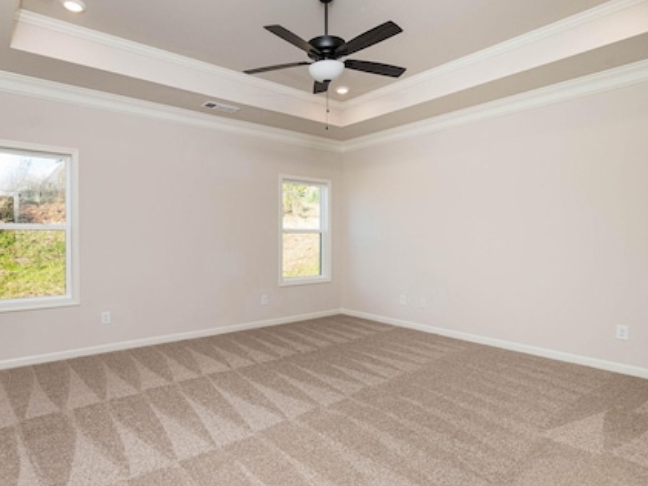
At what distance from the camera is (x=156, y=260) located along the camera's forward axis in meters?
4.32

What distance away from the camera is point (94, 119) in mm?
3904

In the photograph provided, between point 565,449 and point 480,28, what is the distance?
10.9 feet

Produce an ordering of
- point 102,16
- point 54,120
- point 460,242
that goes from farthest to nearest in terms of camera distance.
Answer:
point 460,242 → point 54,120 → point 102,16

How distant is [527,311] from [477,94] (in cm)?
238

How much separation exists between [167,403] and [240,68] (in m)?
3.39

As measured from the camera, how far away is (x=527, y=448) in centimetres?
242

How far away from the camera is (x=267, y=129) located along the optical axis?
5314mm

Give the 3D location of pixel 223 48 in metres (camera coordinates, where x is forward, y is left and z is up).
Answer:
(3.71, 0.98, 1.84)

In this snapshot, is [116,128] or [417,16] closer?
[417,16]

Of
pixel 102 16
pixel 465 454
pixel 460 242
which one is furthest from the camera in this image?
pixel 460 242

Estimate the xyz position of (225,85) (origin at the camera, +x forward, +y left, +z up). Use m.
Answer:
(4.22, 1.10, 1.70)

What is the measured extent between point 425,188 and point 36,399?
473cm

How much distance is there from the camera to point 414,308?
5395 mm

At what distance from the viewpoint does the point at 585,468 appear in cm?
225

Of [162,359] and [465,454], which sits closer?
[465,454]

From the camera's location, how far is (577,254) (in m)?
4.10

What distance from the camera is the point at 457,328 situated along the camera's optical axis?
4951mm

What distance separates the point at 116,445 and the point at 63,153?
2948mm

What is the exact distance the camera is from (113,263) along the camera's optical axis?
400 cm

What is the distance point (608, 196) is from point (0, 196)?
5.71 meters

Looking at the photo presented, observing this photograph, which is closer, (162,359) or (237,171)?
(162,359)

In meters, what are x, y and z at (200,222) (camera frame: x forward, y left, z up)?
(4.70, 1.54, 0.25)
